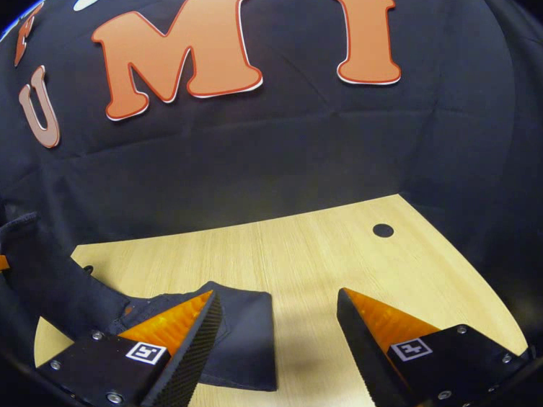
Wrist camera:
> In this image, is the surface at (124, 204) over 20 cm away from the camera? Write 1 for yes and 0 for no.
1
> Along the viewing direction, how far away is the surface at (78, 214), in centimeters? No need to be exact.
About 57 cm
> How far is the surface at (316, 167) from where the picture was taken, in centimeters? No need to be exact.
About 53 cm
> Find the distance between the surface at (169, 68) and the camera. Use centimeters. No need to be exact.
About 34 cm
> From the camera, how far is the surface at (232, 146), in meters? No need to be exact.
About 0.47 m
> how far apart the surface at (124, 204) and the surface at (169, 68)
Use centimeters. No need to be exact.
About 42 cm
